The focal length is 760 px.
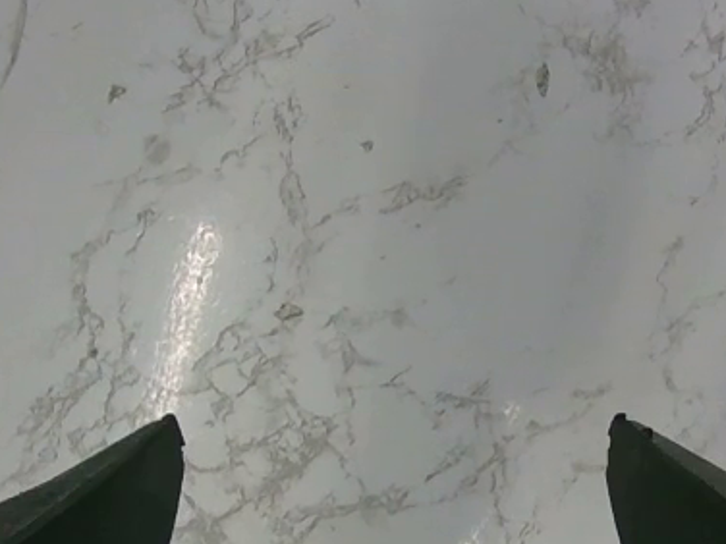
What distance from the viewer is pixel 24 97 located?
36.4cm

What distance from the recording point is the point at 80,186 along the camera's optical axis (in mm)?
360

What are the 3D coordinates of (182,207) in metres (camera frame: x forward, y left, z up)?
(0.353, 0.082, 0.029)

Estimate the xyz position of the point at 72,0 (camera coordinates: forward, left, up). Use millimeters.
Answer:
(361, 132, 123)

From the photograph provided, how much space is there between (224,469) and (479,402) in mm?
123

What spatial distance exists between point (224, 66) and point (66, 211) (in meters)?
0.10

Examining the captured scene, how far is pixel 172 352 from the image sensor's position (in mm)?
353

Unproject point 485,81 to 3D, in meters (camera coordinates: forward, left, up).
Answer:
(0.333, -0.053, 0.082)

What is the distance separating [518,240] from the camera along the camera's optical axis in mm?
330

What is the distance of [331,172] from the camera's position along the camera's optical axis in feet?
1.12

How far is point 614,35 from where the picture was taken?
0.33 m

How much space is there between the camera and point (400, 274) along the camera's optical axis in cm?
33.7

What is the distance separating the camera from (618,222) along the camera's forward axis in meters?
0.32

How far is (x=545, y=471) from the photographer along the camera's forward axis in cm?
32.7

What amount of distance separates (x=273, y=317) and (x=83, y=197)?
0.10 m

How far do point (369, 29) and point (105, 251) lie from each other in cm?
15.7

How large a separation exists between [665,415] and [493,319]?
0.283 ft

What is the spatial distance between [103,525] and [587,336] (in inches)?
10.03
